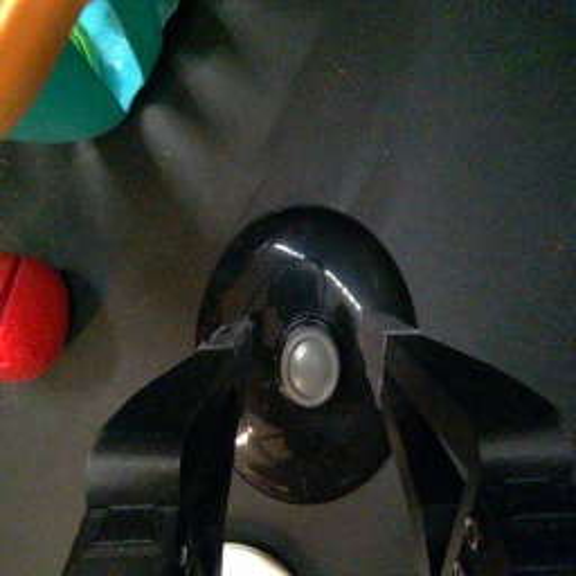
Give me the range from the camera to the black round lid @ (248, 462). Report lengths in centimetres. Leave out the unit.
18.5
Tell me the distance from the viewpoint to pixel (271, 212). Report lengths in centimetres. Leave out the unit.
19.2
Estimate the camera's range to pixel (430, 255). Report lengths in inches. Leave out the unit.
7.6
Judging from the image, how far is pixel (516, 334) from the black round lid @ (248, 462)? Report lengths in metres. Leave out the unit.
0.155
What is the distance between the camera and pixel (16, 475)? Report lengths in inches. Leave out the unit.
7.5
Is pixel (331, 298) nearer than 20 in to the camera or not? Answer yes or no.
yes
